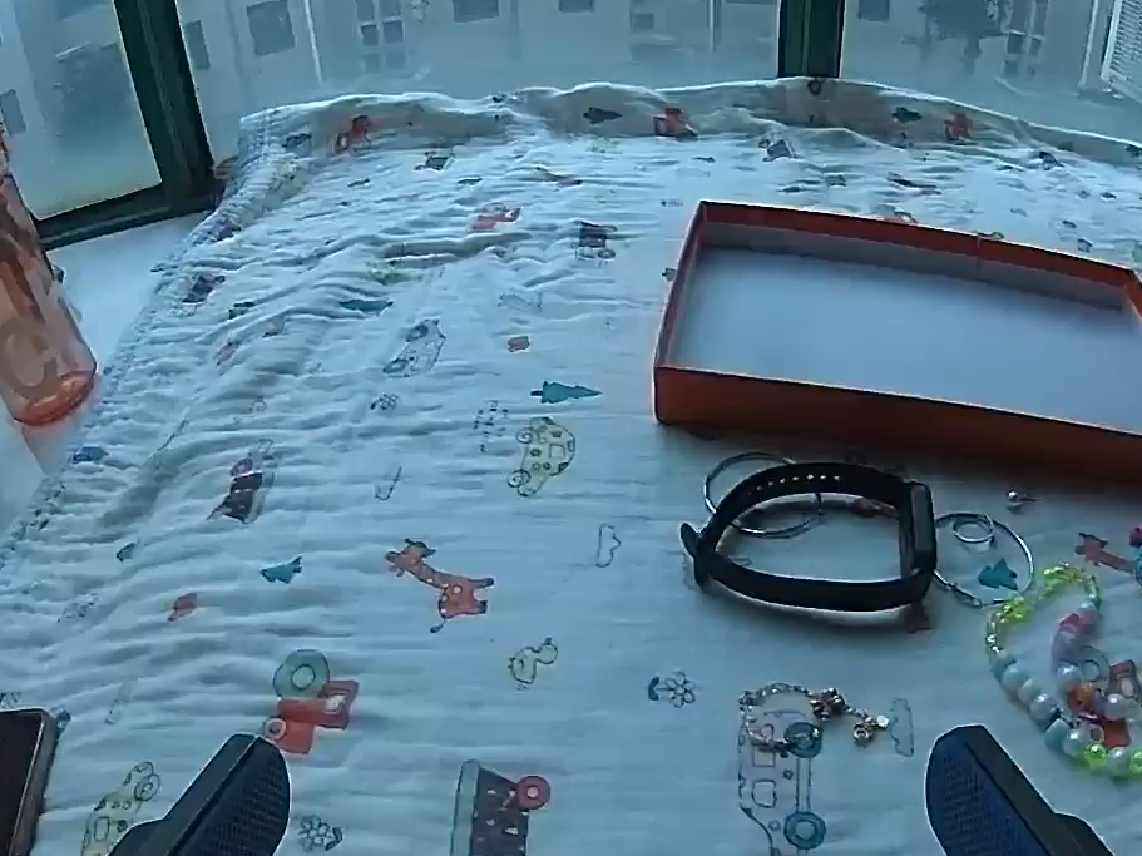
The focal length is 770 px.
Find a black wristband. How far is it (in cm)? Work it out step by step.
Position in the image: (905, 496)
Edges: (682, 537), (934, 537)
Size in the image = 934 − 682 = 252 px
Actual size ≈ 9.5 cm
Depth = focal length × actual size / size in the image = 770 × 9.5 / 252 = 29.0 cm
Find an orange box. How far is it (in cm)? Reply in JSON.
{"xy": [843, 327], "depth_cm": 40.7}
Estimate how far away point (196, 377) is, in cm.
40.3
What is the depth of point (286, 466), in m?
0.35
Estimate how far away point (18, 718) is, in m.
0.24
